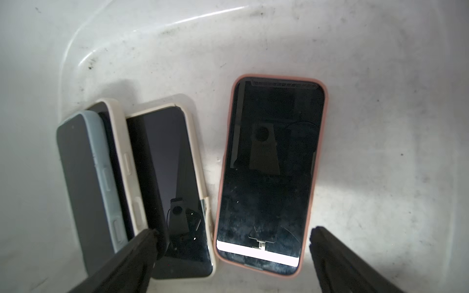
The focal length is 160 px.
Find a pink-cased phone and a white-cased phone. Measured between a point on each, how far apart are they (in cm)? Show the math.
Pink-cased phone: pixel (271, 172), depth ≈ 13.2 cm
White-cased phone: pixel (172, 177), depth ≈ 14.8 cm
Difference in the image plane ≈ 8.6 cm
Depth difference = 14.8 − 13.2 = 1.6 cm
Total distance = √(difference in the image plane² + depth difference²) = √(8.6² + 1.6²) = 8.7 cm
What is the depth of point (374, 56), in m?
0.120
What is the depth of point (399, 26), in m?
0.115
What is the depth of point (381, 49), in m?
0.119
